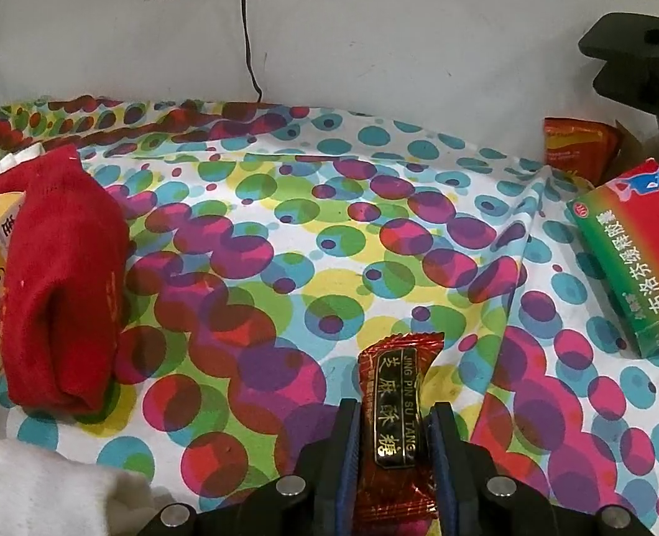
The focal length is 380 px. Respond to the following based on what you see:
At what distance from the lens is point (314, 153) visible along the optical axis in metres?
0.256

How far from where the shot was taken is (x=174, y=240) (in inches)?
7.51

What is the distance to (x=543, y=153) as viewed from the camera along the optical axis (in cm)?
29.1

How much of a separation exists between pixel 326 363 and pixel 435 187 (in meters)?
0.146

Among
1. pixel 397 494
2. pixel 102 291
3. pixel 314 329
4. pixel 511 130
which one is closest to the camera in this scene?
pixel 397 494

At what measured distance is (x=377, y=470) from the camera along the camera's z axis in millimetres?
97

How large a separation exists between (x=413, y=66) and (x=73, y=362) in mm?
289

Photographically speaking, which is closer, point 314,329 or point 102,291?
point 102,291

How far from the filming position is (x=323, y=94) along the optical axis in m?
0.296

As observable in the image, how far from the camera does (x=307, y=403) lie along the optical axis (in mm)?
130

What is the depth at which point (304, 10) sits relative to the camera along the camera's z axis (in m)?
0.249

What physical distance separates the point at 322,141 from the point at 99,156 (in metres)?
0.182

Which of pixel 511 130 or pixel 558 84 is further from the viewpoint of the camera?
pixel 511 130

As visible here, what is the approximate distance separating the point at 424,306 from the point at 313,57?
225 mm

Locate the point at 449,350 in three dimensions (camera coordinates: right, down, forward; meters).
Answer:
(0.046, 0.031, 0.139)

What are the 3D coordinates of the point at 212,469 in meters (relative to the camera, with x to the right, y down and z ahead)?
(-0.041, 0.064, 0.110)

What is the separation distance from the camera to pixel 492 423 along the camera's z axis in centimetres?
12.4

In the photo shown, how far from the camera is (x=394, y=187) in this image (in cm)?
23.4

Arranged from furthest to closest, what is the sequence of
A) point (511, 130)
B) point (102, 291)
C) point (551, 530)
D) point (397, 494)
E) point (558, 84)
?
point (511, 130)
point (558, 84)
point (102, 291)
point (397, 494)
point (551, 530)

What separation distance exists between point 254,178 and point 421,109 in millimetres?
152

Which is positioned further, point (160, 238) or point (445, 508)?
point (160, 238)

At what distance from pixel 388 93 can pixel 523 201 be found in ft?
0.472

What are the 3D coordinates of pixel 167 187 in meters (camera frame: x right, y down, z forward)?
(-0.104, -0.053, 0.225)
